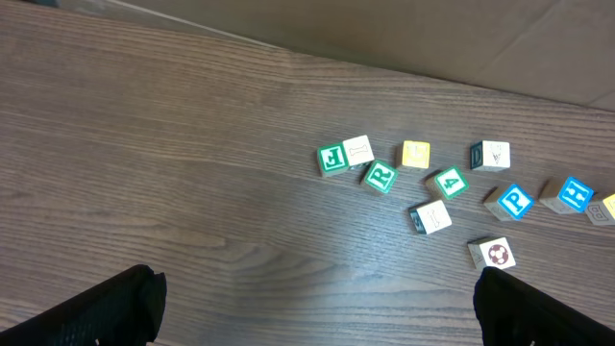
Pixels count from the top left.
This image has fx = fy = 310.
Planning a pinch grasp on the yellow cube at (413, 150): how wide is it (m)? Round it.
0.04
